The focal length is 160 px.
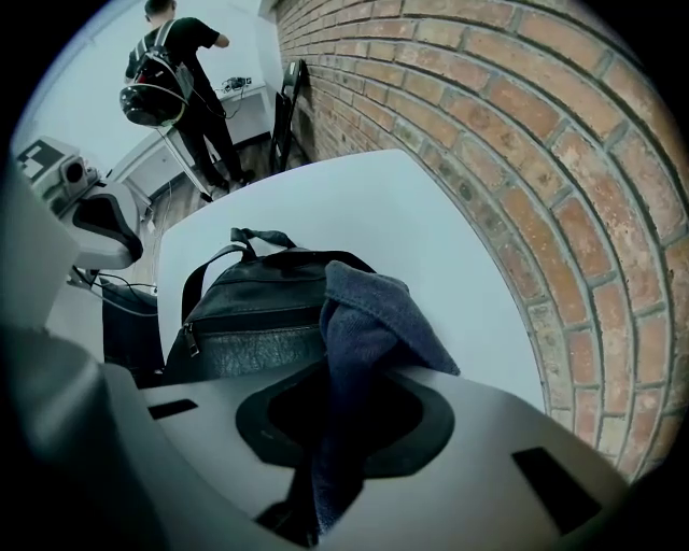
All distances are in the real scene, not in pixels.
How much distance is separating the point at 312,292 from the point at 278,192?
0.230 meters

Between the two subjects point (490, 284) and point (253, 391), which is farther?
point (490, 284)

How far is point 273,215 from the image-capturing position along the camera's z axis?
25.0 cm

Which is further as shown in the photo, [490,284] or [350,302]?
[490,284]

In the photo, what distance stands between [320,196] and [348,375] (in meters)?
0.274

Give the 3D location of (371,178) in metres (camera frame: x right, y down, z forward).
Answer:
(0.048, -0.195, 0.287)

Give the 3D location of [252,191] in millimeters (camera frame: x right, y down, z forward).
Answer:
(-186, -169, 270)

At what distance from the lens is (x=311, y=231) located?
242mm

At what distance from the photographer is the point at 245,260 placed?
0.174 m

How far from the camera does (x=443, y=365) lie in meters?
0.094

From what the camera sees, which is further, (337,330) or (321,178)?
(321,178)

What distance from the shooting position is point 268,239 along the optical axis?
21.9 centimetres

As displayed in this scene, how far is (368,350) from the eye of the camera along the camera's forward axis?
0.086m

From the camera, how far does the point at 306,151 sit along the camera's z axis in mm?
1273

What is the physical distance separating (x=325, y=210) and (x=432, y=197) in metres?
0.210

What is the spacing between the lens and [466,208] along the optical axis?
257 millimetres

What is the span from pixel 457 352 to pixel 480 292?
108 mm

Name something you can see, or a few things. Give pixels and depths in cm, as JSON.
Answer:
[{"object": "blue-grey cloth", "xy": [366, 319], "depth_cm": 9.7}, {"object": "black backpack", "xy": [253, 323], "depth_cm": 12.5}]
